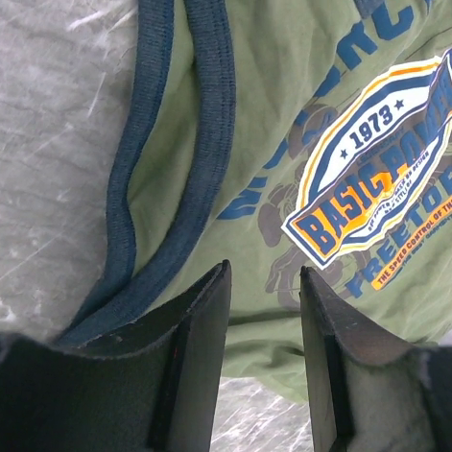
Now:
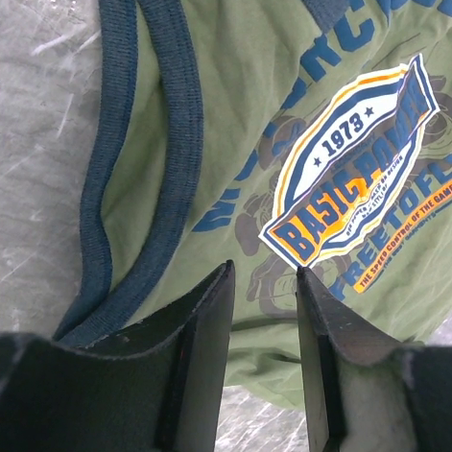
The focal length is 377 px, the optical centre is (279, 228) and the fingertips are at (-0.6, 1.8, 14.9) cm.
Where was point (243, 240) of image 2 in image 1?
[266, 230]
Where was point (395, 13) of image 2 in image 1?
[435, 2]
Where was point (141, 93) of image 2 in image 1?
[174, 74]
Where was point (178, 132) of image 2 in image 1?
[209, 116]
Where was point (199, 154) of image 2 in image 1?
[229, 139]
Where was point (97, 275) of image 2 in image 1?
[121, 259]
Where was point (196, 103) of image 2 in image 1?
[229, 86]
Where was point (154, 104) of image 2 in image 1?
[187, 85]
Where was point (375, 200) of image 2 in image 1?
[399, 195]
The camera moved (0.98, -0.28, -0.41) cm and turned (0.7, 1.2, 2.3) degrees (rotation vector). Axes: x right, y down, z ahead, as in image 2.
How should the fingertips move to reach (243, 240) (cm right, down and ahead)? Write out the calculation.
In image 1: (266, 230)
Lens distortion: small
Without the rotation = (266, 230) rotated by (-0.7, -1.2, -2.3) degrees = (258, 235)
Disparity in x = 258 − 243 = 15 px
Pixels from centre = 258 − 279 = -21 px
Depth = (focal length × move right − pixels from centre × move ahead) / disparity = (377 × 0.98 − (-21) × (-0.41)) / 15 = (369.46 − 8.61) / 15 = 360.85 / 15 = 24.1 cm
Right of the camera = (x − centre x) × depth / focal length = (243 − 279) × 24.1 / 377 = -2.3 cm
Down from the camera = (y − centre y) × depth / focal length = (240 − 228) × 24.1 / 377 = 0.8 cm
Offset = (right, down, depth) − fingertips = (-2.3, 0.8, 24.1) − (-0.6, 1.8, 14.9) = (-1.7, -1.0, 9.2) cm
Would closing now pinch that exact spot? no
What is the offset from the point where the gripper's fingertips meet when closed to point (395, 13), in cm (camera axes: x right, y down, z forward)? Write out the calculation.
In image 1: (435, 2)
Lens distortion: small
Without the rotation = (435, 2) rotated by (-0.7, -1.2, -2.3) degrees = (416, 4)
Disparity in x = 416 − 395 = 21 px
Pixels from centre = 416 − 279 = 137 px
Depth = (focal length × move right − pixels from centre × move ahead) / disparity = (377 × 0.98 − 137 × (-0.41)) / 21 = (369.46 − (-56.17)) / 21 = 425.63 / 21 = 20.3 cm
Right of the camera = (x − centre x) × depth / focal length = (395 − 279) × 20.3 / 377 = 6.2 cm
Down from the camera = (y − centre y) × depth / focal length = (13 − 228) × 20.3 / 377 = -11.6 cm
Offset = (right, down, depth) − fingertips = (6.2, -11.6, 20.3) − (-0.6, 1.8, 14.9) = (6.8, -13.4, 5.4) cm
Would closing now pinch that exact spot? no
